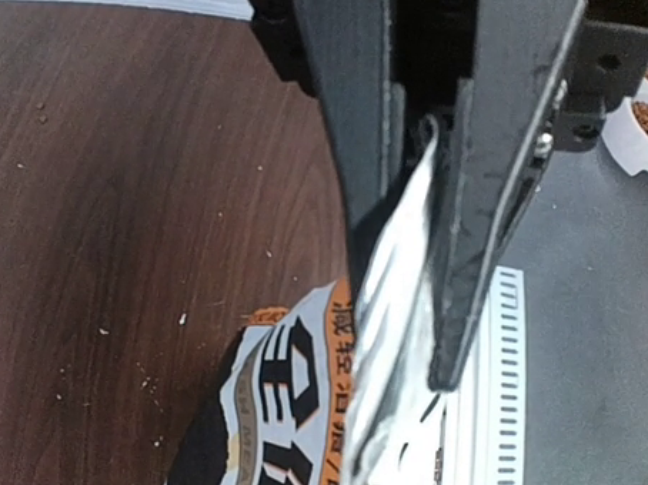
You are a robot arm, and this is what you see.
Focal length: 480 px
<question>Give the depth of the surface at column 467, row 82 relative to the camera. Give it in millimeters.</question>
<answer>81 millimeters</answer>
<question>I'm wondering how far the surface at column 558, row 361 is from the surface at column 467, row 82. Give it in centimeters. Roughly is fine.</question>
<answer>42 centimeters</answer>
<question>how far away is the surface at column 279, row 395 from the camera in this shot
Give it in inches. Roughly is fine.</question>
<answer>7 inches</answer>
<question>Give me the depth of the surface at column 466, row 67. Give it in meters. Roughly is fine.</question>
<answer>0.11 meters</answer>
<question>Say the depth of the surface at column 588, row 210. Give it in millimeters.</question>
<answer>506 millimeters</answer>
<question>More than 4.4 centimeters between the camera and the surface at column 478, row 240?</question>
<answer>Yes</answer>
